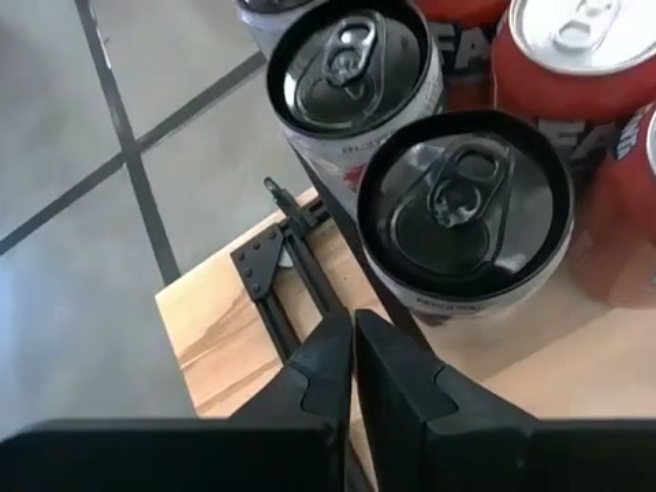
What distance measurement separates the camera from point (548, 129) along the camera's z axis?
0.173 metres

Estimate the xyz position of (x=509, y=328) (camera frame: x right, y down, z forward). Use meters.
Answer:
(0.099, 0.045, 0.244)

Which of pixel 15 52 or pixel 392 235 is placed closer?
pixel 392 235

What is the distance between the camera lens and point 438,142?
124mm

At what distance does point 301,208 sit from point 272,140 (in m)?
1.122

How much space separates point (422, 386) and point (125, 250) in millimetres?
1725

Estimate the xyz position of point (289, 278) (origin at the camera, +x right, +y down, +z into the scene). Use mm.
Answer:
(-40, 32, 446)

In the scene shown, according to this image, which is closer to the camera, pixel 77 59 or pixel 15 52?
pixel 77 59

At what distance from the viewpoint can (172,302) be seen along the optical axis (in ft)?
1.625

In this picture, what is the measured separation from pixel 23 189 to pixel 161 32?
924 mm

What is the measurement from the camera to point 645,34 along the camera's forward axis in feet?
0.486

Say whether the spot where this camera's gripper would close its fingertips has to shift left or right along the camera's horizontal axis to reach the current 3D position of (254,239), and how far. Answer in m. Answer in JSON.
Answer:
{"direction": "left", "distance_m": 0.082}

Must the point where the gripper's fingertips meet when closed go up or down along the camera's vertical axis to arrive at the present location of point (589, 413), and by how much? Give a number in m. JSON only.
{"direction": "down", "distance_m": 0.110}

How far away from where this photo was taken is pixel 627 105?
0.514 ft

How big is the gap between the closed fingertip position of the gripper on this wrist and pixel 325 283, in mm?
316

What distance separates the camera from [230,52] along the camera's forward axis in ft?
5.569

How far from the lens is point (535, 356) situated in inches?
14.51

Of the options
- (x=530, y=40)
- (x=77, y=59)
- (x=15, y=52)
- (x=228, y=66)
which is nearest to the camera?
(x=530, y=40)

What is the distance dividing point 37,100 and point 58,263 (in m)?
0.882

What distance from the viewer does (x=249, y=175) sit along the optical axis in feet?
4.929

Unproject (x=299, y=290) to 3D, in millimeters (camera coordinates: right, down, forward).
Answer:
(-28, 44, 440)

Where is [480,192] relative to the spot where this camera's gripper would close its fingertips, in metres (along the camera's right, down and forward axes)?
(0.033, -0.034, 0.005)

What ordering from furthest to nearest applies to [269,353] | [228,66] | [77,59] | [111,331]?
[77,59], [228,66], [111,331], [269,353]

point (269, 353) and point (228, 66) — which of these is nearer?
point (269, 353)

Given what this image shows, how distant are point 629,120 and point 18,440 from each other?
0.196 m

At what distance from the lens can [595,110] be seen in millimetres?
158

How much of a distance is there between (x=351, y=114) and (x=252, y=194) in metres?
1.377
